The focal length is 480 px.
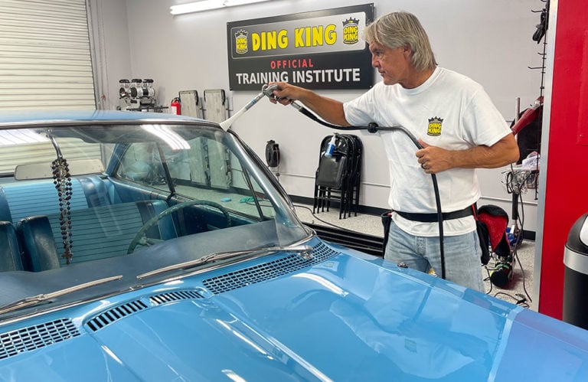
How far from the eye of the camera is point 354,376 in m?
1.15

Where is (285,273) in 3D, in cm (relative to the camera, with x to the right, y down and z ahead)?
(-3, 30, 172)

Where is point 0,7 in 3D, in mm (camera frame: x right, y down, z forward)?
(-4942, -3092, 8102)

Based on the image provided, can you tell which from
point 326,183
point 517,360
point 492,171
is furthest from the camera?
point 326,183

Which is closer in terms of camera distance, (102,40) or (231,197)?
(231,197)

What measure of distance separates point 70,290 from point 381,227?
460 centimetres

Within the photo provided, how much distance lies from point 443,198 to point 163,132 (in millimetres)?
1249

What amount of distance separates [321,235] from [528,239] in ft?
9.63

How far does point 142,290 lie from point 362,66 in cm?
511

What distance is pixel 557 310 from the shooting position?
112 inches

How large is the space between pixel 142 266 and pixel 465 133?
4.66ft

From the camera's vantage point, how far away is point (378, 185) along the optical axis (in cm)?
625

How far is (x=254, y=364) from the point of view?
46.7 inches

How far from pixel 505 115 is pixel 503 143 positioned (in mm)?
3398

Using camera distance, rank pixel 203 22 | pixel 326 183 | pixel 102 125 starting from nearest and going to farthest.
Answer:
pixel 102 125 → pixel 326 183 → pixel 203 22

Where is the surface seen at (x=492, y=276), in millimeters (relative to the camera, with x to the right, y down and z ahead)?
(1624, 701, 3934)

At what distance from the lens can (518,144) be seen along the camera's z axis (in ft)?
13.1

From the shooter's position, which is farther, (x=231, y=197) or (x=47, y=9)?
(x=47, y=9)

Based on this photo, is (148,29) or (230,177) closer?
(230,177)

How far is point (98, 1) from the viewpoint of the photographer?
9.09 metres

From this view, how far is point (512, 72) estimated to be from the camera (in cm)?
494

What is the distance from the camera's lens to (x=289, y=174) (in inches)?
285

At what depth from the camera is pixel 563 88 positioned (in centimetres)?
261
